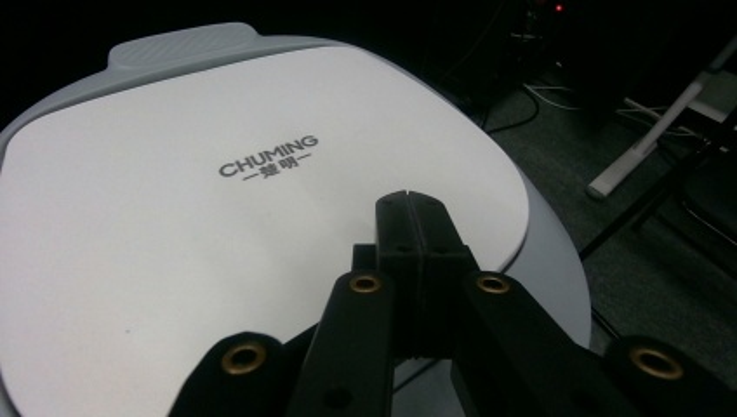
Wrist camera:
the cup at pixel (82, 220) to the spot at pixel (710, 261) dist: Not in frame
